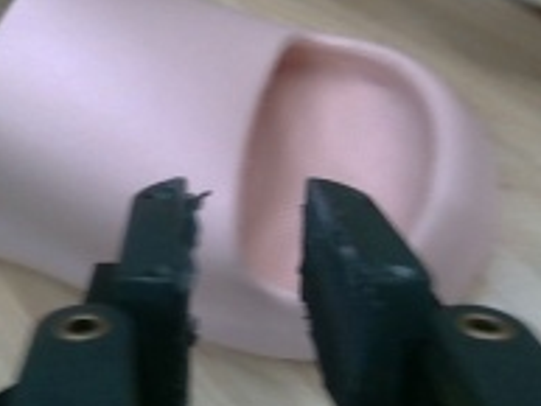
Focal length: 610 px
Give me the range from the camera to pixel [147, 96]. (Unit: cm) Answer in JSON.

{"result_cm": 15.5}

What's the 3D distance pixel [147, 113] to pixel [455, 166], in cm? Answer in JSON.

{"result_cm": 7.8}

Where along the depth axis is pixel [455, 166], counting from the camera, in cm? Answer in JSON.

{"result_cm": 15.6}

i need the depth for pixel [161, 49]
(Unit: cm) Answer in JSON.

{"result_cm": 16.1}

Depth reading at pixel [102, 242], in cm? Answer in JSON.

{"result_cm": 16.4}

